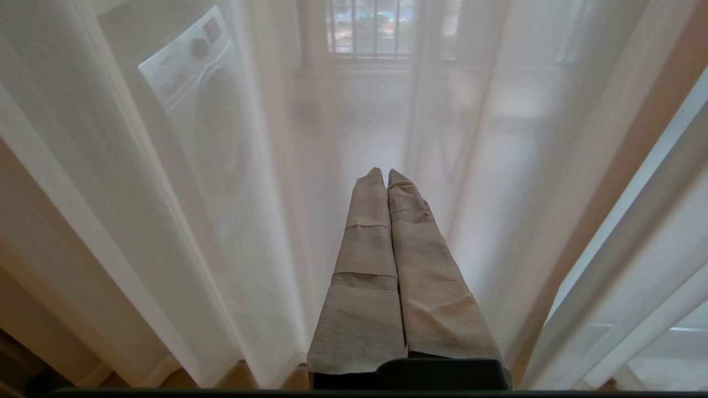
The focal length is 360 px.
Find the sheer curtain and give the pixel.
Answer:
(265, 221)

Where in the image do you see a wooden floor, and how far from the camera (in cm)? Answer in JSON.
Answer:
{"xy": [238, 378], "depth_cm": 108.3}

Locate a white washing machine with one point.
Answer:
[193, 77]

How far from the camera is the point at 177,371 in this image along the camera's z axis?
1.110m

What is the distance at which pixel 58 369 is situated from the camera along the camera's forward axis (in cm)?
95.8

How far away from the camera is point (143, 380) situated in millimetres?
1053
